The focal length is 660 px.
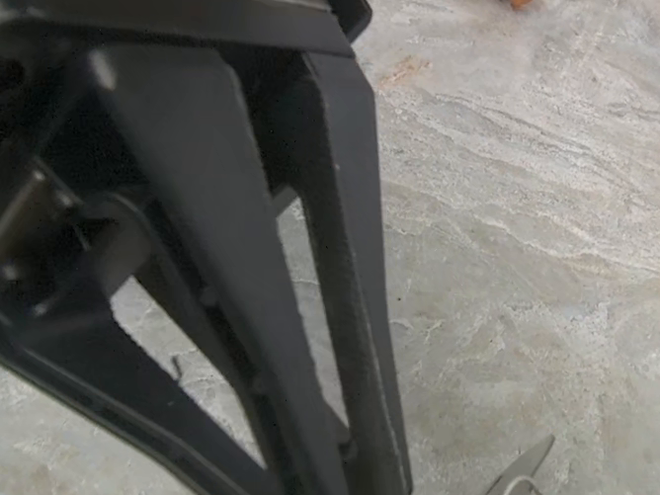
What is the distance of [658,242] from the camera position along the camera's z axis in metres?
0.48

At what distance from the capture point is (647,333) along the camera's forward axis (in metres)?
0.42

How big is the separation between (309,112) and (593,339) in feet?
1.11

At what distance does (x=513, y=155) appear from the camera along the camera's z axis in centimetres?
50.8

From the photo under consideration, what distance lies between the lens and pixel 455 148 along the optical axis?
19.72 inches

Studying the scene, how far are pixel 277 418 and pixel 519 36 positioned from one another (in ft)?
1.86

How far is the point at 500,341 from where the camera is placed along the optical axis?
40.2cm

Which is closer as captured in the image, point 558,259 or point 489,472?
point 489,472

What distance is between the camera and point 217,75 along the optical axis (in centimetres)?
11.4

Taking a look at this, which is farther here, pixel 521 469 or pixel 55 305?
pixel 521 469

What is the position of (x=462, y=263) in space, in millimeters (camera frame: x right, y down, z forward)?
(90, 10, 434)

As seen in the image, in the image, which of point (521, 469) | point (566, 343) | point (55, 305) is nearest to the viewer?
point (55, 305)

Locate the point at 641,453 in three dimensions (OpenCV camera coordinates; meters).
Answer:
(0.188, 0.117, 0.366)

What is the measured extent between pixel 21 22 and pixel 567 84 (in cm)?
55.2

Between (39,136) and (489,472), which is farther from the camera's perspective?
(489,472)

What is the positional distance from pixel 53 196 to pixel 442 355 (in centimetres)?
30.1

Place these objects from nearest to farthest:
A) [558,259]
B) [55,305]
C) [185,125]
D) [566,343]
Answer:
[185,125] → [55,305] → [566,343] → [558,259]

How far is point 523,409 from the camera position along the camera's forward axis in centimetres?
37.5

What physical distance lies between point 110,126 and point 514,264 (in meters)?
0.37

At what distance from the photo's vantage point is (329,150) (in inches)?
5.23

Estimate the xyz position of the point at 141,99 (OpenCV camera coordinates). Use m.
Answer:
(-0.024, -0.019, 0.103)

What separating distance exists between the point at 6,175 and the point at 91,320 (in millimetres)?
31

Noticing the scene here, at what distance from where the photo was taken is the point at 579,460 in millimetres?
358
